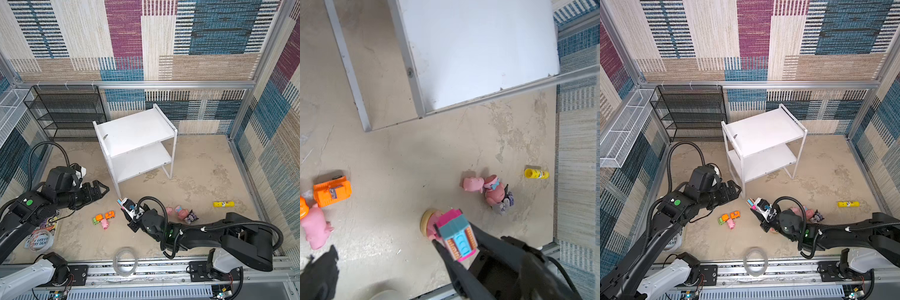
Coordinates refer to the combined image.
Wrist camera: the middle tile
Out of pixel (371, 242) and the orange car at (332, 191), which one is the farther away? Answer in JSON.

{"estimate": "pixel (371, 242)"}

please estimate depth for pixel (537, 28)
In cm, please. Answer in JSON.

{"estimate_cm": 30.6}

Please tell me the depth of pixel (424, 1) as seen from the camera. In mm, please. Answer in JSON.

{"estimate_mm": 174}

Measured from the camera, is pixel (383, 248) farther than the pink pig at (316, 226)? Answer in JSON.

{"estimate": true}

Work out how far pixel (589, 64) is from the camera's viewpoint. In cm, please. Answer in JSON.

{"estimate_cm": 73.6}

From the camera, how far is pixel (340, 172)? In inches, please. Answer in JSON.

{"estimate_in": 10.6}

